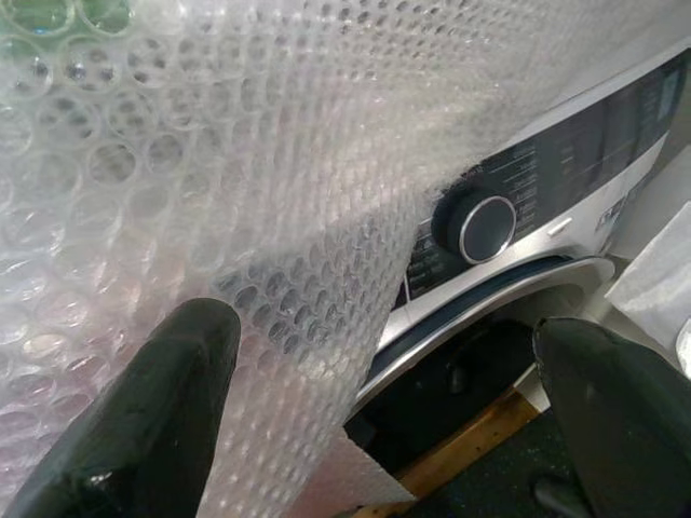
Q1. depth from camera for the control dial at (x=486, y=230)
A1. Roughly 11.8 in from the viewpoint.

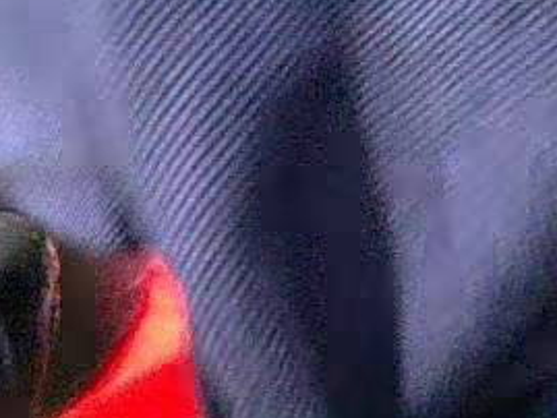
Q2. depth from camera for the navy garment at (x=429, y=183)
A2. Roughly 2.7 in from the viewpoint.

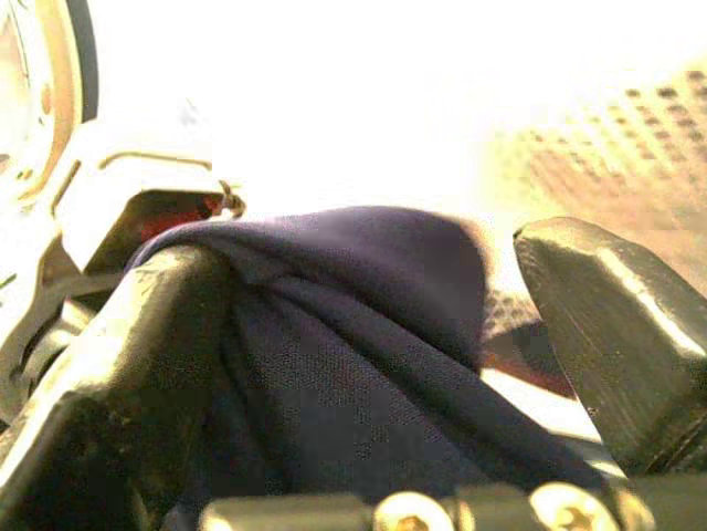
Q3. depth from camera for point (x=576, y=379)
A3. Roughly 3.2 in from the viewpoint.

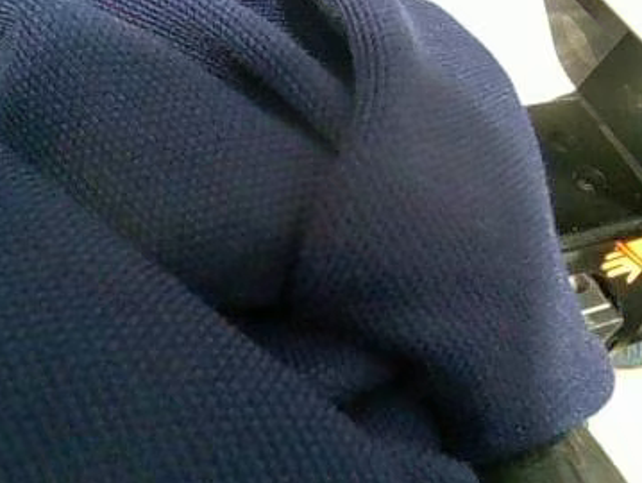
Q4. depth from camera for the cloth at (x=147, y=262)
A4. Roughly 2.4 in from the viewpoint.

